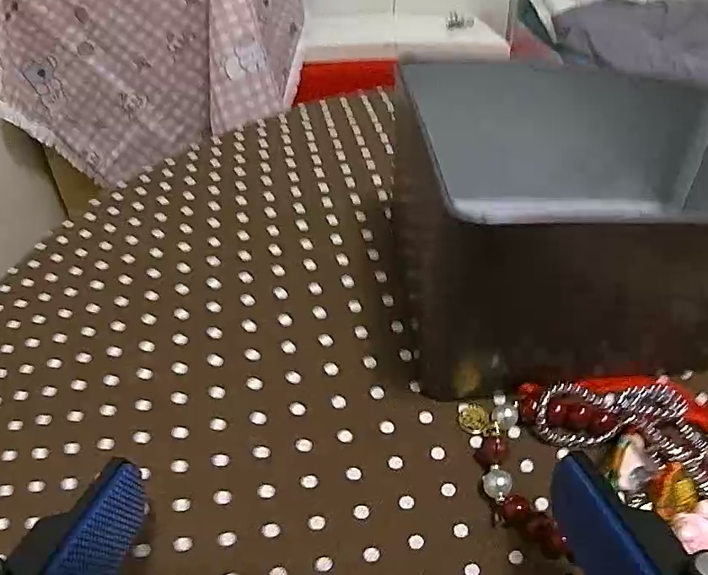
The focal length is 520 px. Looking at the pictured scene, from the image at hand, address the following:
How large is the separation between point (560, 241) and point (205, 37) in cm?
82.7

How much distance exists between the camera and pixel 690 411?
0.140 metres

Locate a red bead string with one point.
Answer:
(577, 419)

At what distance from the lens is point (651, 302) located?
0.125 m

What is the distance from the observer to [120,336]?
0.167 meters

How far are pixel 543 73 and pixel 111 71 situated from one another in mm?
849

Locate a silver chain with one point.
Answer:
[666,423]

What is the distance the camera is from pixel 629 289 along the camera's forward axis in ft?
0.397

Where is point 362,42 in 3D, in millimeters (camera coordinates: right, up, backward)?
(24, 641, -1258)

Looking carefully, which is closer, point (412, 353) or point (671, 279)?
point (671, 279)

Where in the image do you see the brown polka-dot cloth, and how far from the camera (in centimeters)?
[219, 427], 14.5 centimeters

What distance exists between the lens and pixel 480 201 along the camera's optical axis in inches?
8.35

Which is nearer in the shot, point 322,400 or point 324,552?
point 324,552

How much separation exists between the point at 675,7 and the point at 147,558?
1.667m

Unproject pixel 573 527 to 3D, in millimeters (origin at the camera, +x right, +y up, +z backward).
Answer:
(47, -50, -95)

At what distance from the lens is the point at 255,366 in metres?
0.159

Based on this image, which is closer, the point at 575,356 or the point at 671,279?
the point at 671,279

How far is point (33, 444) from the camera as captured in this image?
13.5 cm

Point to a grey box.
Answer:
(581, 200)

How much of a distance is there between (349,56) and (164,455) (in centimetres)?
129.0

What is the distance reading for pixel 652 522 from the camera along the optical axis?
76 millimetres
